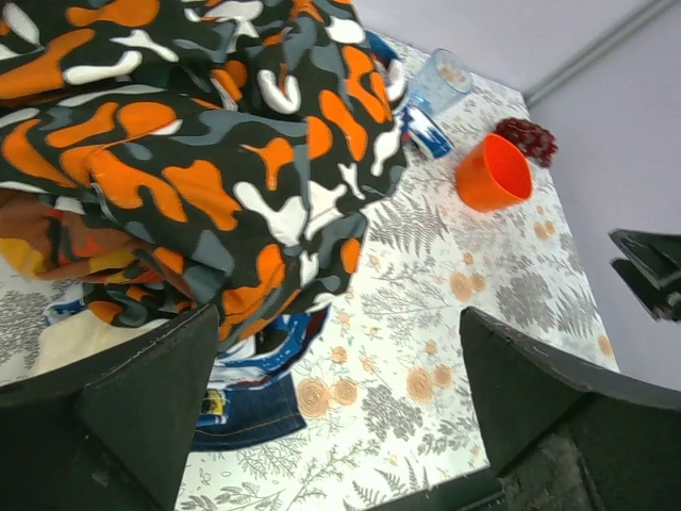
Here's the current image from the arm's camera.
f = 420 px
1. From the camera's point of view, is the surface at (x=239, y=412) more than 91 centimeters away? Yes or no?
no
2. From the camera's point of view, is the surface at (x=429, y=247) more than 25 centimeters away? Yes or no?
yes
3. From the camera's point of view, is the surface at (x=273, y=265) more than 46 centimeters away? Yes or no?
no
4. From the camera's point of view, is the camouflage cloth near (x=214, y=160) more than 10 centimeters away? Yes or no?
yes
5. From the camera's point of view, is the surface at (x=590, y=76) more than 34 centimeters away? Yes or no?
yes
